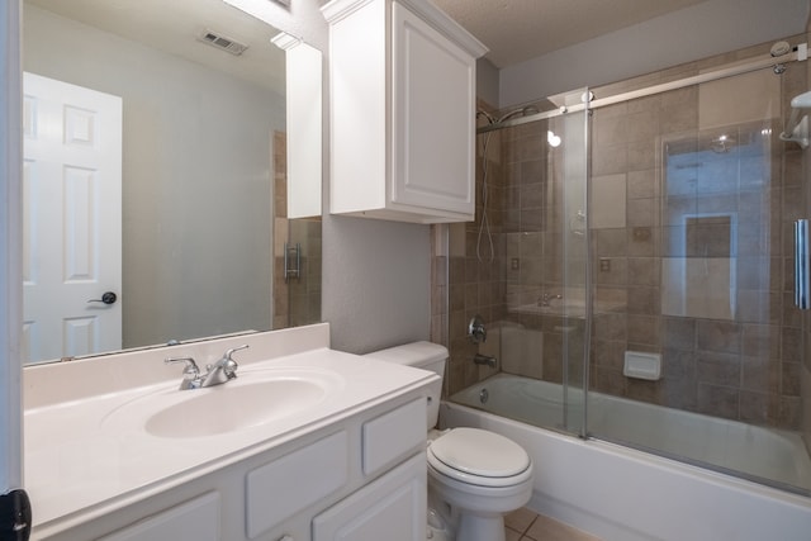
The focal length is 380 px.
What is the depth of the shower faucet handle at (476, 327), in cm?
229.9
